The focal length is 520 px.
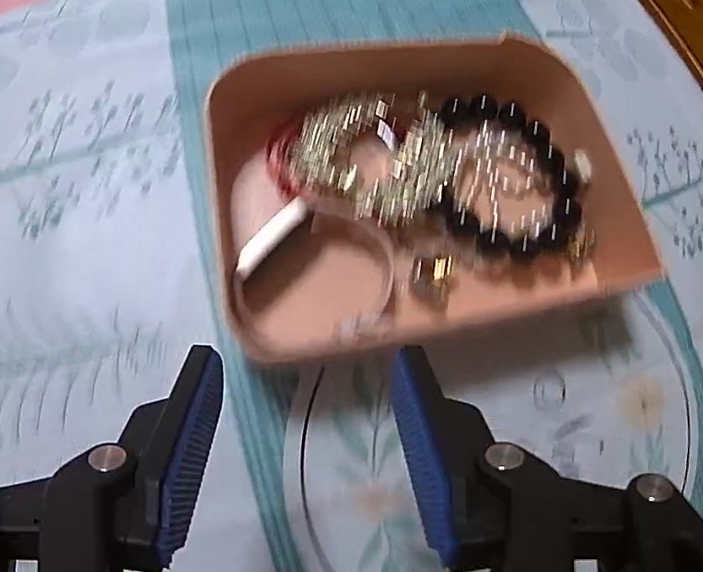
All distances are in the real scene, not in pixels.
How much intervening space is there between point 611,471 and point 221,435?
17.6cm

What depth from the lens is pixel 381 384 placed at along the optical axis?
0.698 feet

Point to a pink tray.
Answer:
[619, 269]

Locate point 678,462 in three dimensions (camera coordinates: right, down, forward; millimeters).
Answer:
(168, 95, 217)

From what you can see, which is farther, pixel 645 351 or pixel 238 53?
pixel 238 53

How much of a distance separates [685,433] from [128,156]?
1.037 ft

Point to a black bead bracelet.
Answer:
(526, 185)

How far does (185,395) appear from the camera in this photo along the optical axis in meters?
0.10

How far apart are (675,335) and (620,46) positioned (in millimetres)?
208

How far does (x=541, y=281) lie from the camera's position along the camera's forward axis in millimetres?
235

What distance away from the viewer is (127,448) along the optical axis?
8.3 cm

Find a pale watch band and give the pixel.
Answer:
(273, 244)

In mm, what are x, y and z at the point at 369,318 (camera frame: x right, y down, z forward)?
(7, 13, 218)

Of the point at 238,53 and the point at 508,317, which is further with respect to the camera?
the point at 238,53

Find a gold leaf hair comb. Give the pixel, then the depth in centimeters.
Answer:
[365, 160], 23.2 centimeters

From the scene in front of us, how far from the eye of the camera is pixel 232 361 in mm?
208

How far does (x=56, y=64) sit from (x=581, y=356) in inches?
12.60

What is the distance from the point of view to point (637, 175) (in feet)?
0.88

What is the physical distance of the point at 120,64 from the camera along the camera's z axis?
246 mm

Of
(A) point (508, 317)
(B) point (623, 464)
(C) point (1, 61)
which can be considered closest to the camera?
(A) point (508, 317)

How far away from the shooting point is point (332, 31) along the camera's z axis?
0.892ft
